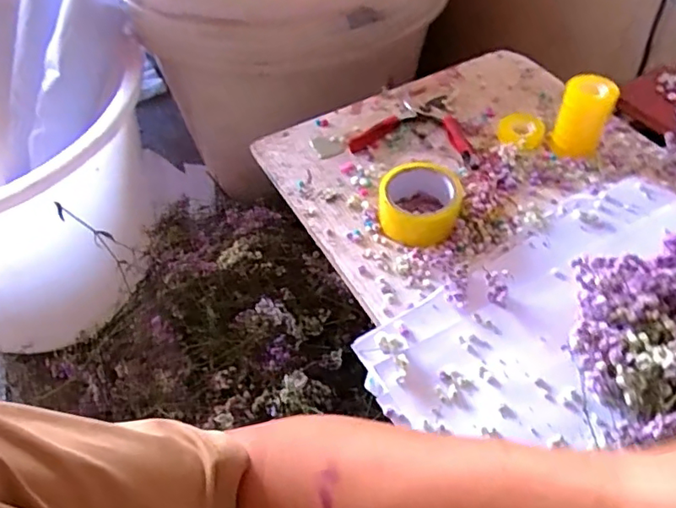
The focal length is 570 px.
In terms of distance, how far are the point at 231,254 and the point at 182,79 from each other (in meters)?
0.383

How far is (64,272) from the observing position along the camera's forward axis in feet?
3.410

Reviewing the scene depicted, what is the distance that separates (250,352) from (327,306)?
0.163m

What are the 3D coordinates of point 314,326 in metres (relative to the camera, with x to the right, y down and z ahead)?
(-0.042, 0.127, 0.992)

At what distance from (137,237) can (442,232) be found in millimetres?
771

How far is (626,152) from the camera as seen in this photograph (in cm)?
80.8

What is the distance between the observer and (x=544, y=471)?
256 millimetres

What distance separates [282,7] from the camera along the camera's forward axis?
1.001 meters

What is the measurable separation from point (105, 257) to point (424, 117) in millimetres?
626

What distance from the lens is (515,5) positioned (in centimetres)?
145.7

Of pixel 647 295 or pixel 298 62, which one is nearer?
pixel 647 295

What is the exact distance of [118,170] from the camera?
3.542 feet

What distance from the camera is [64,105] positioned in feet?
3.784

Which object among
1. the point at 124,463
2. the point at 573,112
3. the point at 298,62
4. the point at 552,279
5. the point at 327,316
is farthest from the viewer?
the point at 298,62

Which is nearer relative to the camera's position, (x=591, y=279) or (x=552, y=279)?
(x=591, y=279)

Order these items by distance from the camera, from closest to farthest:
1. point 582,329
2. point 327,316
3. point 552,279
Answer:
1. point 582,329
2. point 552,279
3. point 327,316

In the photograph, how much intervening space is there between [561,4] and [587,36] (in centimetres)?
10.0

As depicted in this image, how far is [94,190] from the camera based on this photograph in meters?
1.011

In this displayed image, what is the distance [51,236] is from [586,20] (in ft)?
4.247

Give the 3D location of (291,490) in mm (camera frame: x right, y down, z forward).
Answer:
(-26, 132, 312)

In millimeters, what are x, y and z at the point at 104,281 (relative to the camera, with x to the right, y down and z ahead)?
(-461, 55, 1098)

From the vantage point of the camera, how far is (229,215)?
1.208m

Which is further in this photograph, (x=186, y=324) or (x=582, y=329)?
(x=186, y=324)
